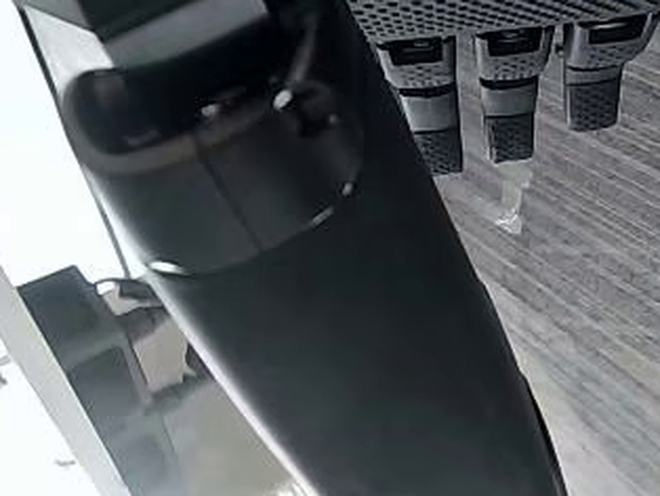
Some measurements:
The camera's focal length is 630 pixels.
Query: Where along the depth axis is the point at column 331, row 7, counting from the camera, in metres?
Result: ~0.062 m
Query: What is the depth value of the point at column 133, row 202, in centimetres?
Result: ~6.4 cm
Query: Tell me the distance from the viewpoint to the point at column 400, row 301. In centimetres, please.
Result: ~6.4 cm
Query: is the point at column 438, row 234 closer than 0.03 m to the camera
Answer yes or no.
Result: no
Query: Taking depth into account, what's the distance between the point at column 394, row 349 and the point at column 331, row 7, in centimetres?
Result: ~3.5 cm
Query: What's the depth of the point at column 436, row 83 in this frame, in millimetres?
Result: ~145 mm
